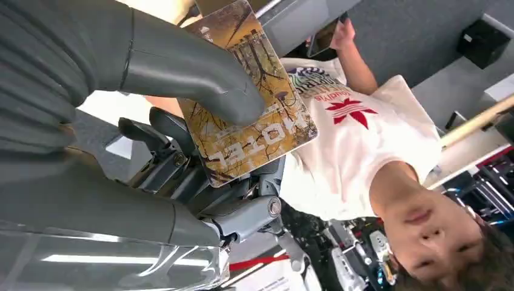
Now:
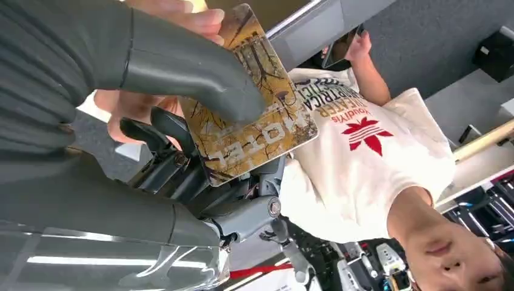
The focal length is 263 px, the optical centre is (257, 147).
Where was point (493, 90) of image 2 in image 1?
[477, 77]
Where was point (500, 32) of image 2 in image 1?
[482, 19]
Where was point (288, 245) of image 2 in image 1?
[283, 235]
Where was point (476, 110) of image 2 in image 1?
[460, 96]
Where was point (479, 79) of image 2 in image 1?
[463, 66]
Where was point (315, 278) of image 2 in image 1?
[310, 267]
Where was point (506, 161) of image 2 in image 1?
[491, 146]
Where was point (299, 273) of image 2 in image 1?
[295, 262]
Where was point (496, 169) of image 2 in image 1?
[481, 153]
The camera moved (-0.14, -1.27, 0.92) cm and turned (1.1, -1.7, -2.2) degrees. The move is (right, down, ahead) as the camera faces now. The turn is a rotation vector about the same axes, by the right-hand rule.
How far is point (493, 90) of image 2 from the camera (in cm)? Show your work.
Match in image 1: (477, 77)
Lens distortion: small
Corrected for the turn = (477, 77) rotated by (-1.1, 1.7, 2.2) degrees = (492, 89)
Shift in x = 492 − 493 = -1 px, too small to triangulate
Depth by eye ≈ 238.7 cm
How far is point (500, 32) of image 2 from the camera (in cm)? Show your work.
Match in image 1: (482, 19)
Lens distortion: small
Corrected for the turn = (482, 19) rotated by (-1.1, 1.7, 2.2) degrees = (499, 31)
Shift in x = 499 − 500 = -1 px, too small to triangulate
Depth by eye ≈ 223.2 cm
